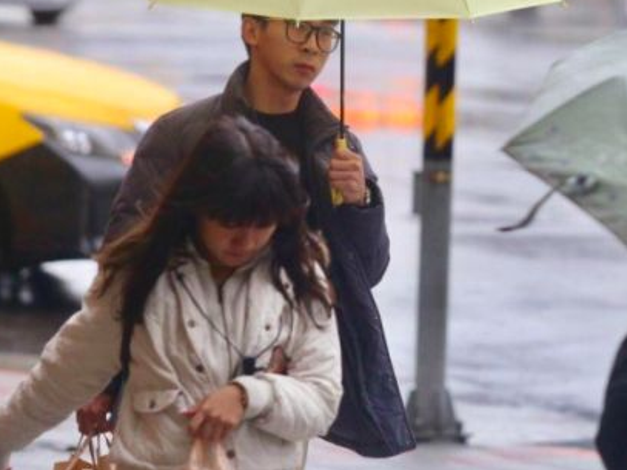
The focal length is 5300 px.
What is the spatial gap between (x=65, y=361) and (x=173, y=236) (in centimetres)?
43

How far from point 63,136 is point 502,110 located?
1667 centimetres

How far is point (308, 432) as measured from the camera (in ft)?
29.3

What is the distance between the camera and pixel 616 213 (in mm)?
8312

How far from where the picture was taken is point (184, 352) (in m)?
8.88

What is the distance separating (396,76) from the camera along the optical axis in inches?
1755

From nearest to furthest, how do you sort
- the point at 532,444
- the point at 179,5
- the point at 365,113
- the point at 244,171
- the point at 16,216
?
the point at 244,171 → the point at 179,5 → the point at 532,444 → the point at 16,216 → the point at 365,113

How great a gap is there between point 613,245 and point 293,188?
19.7m

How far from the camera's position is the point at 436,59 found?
18477 millimetres

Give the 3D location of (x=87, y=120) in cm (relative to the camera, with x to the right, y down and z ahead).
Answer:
(-99, -50, 2321)

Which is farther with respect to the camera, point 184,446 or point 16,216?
point 16,216

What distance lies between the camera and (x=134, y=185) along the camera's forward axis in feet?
33.3

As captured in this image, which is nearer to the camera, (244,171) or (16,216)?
(244,171)

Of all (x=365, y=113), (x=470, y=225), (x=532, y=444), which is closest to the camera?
(x=532, y=444)

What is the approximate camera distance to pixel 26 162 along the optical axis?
2284 centimetres

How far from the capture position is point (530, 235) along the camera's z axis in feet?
95.0

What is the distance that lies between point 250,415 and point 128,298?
32cm

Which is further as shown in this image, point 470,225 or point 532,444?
point 470,225

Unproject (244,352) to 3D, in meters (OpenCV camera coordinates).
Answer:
(-0.12, 0.20, 8.90)

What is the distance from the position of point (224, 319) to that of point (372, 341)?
1144 millimetres

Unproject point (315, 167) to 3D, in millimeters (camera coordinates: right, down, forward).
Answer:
(3, -129, 10111)

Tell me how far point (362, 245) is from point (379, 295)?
1496cm

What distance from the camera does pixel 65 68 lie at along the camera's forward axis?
2454cm
